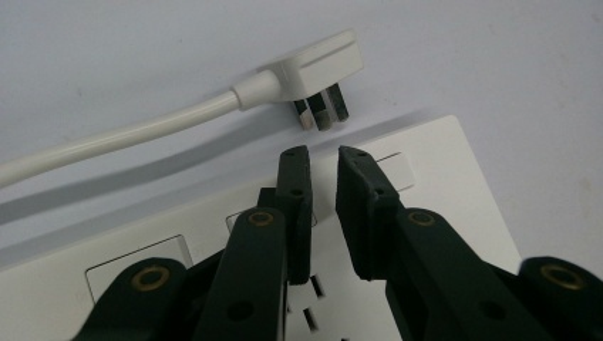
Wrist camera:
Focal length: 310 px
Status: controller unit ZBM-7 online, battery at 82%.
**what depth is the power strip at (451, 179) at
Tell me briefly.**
Somewhere near 129 millimetres.

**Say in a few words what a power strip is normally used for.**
Powering several electrical devices

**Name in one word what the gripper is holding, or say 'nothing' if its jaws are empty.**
Nothing

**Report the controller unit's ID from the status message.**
The controller unit's ID is ZBM-7.

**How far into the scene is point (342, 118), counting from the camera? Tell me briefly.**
Approximately 140 millimetres.

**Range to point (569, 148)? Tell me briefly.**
Around 180 millimetres.

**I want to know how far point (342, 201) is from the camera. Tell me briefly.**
Maybe 93 millimetres.

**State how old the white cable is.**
Can't tell from the photo

